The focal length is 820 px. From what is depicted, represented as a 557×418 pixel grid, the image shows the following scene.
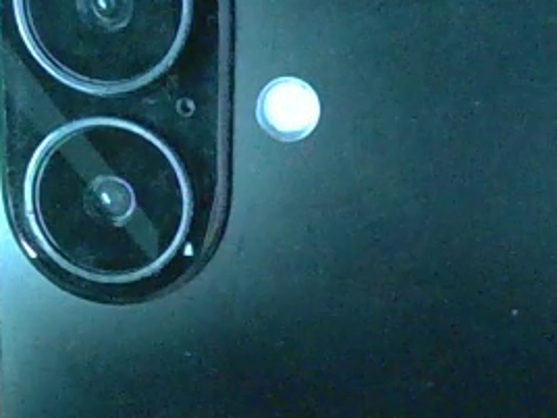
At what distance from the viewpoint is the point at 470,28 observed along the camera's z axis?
0.243 feet

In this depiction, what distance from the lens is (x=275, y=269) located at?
78 mm

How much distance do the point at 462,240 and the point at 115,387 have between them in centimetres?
3.7

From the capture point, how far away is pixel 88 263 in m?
0.078

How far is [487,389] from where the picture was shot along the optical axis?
0.080 meters

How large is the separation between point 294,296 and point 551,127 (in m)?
0.029

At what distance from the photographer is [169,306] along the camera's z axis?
0.079 m

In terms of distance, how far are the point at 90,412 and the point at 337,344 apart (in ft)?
0.085

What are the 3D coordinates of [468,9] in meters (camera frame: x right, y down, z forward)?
(0.017, -0.018, 0.074)

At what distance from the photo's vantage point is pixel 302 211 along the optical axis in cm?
7.7

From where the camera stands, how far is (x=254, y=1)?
74 millimetres

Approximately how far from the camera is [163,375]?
3.18 inches

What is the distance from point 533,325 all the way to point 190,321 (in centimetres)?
3.4

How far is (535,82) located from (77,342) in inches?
1.98

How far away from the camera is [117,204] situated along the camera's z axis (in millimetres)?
77

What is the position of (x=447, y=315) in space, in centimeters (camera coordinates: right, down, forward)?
(1.7, 1.0, 7.9)

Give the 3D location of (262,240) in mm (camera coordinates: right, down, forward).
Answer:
(-1, 3, 78)
